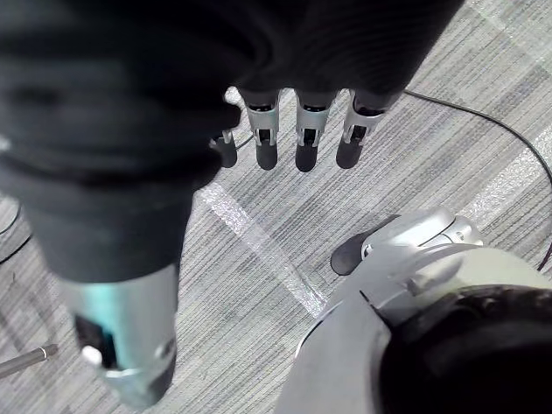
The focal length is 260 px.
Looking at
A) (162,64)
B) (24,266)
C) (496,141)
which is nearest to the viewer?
(162,64)

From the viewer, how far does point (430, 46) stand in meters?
0.080

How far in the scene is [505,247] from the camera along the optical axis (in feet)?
1.730

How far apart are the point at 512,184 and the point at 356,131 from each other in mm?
567

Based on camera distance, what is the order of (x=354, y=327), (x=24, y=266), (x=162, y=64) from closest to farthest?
(x=162, y=64)
(x=354, y=327)
(x=24, y=266)

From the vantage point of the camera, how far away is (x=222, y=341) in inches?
24.52

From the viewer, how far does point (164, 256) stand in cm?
6.4

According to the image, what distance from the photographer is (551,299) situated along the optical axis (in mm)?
107

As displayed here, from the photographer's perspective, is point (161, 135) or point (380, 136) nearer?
point (161, 135)

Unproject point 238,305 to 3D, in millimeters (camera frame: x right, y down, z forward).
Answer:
(-90, 237, 621)

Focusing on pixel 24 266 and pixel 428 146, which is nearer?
pixel 428 146

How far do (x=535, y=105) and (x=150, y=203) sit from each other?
0.743 metres

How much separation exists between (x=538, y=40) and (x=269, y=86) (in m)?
0.743

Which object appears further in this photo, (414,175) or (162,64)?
(414,175)

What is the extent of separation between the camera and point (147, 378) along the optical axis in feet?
0.229

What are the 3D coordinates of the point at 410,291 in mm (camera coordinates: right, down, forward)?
(74, 47, 146)

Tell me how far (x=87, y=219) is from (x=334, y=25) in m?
0.070

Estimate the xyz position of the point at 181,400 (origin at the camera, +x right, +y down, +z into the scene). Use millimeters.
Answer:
(-235, 482, 632)

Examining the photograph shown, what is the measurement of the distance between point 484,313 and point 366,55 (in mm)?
112

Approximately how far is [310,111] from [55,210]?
12.2cm

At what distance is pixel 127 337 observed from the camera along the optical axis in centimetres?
6.3

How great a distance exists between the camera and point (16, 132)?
0.045 m

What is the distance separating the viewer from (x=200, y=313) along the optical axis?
2.093 ft
